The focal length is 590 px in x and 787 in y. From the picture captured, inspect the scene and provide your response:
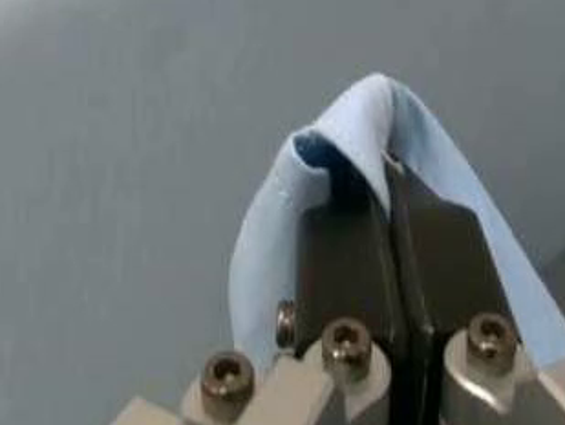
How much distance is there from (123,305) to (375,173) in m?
0.367

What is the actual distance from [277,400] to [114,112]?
0.370 metres

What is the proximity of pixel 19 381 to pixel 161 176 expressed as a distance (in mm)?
152

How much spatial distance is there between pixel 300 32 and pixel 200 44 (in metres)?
0.081

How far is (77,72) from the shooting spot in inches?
16.11

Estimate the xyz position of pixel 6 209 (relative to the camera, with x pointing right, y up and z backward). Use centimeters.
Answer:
(-18.7, 0.2, -41.3)

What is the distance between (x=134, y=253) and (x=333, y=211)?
0.350m

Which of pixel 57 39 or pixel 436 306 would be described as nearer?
pixel 436 306

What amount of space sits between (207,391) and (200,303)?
1.319ft

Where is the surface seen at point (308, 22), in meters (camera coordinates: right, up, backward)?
(0.021, 0.112, -0.464)

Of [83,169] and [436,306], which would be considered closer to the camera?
[436,306]

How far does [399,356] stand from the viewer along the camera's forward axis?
10.0cm

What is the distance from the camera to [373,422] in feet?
0.304

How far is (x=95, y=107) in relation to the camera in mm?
419

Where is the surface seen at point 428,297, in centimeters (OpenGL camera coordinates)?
(2.6, -1.1, -10.4)

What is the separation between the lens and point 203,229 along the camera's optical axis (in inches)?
18.61

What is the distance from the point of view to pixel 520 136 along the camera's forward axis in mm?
576

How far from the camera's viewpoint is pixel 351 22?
18.83 inches

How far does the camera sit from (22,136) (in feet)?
1.329

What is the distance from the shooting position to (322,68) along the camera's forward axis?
478 mm
